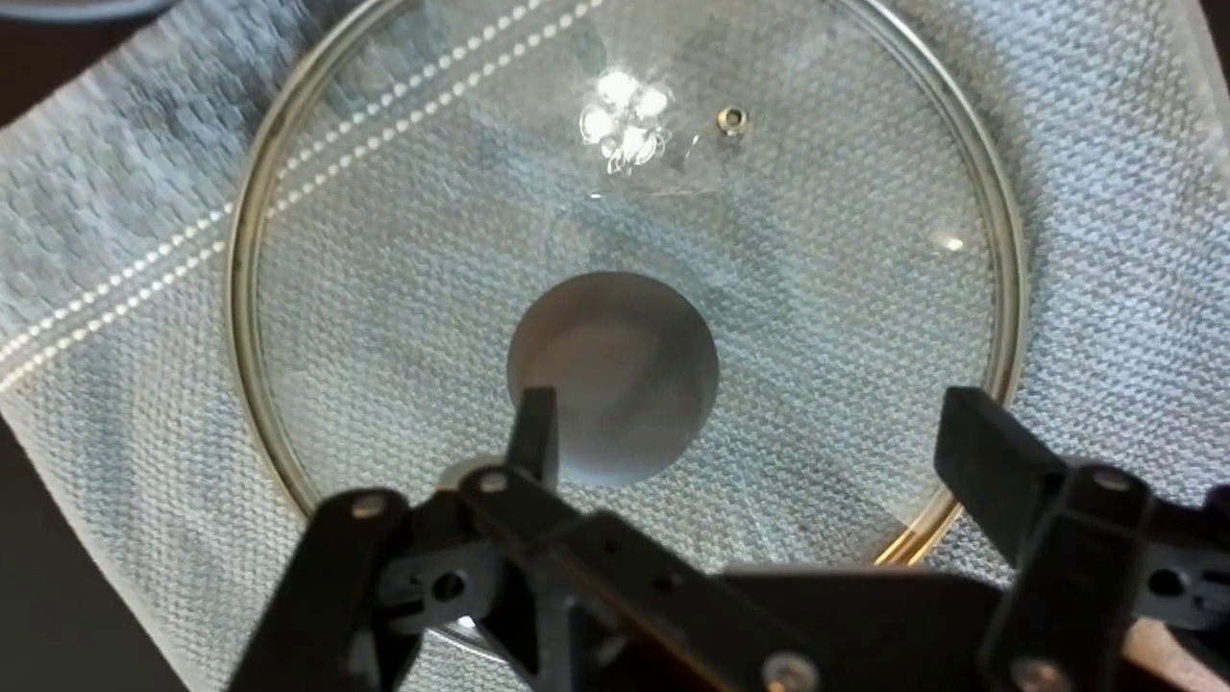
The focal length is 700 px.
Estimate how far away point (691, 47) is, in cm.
21.4
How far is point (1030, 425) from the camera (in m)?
0.243
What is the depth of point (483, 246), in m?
0.235
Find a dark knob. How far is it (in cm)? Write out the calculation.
Position in the image: (630, 376)
Opposite edges: (558, 285), (674, 462)
Size in pixels = √((674 − 558)² + (462 − 285)²) = 212 px
True size ≈ 6.1 cm
Depth = focal length × true size ÷ size in pixels = 700 × 6.1 ÷ 212 = 20.1 cm
